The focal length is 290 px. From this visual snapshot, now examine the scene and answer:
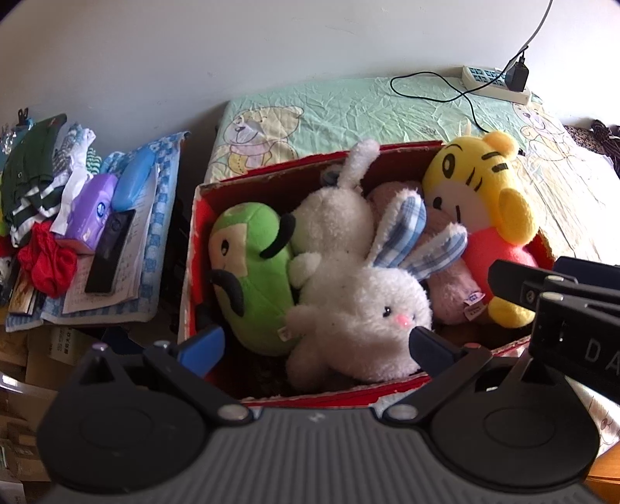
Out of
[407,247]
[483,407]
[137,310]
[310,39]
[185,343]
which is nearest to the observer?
[483,407]

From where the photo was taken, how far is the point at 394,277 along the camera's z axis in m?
0.171

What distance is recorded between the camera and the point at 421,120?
1.506 ft

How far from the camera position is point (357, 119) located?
472 millimetres

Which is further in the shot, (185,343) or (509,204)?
(509,204)

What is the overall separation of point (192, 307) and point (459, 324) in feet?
0.642

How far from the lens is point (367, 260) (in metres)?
0.178

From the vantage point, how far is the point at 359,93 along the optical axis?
51.5 centimetres

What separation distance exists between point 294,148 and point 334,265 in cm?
29.2

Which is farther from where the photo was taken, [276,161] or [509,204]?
[276,161]

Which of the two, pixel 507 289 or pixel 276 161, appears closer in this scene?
pixel 507 289

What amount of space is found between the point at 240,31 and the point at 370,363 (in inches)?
23.98

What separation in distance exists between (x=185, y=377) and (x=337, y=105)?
0.545 metres

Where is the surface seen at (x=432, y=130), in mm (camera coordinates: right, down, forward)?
(199, -223, 444)

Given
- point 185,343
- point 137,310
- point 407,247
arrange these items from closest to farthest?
point 185,343 → point 407,247 → point 137,310

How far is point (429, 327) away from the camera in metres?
0.178

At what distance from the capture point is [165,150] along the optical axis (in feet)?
1.690

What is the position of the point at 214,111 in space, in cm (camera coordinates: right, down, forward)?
(-24.7, -34.7, 59.0)

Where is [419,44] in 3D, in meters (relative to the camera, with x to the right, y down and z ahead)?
(0.218, -0.463, 0.472)

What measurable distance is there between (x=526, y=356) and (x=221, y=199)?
25.9 cm

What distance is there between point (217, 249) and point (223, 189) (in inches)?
2.43

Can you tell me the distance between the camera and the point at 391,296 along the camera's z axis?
0.163 metres

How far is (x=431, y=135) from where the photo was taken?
1.431 ft
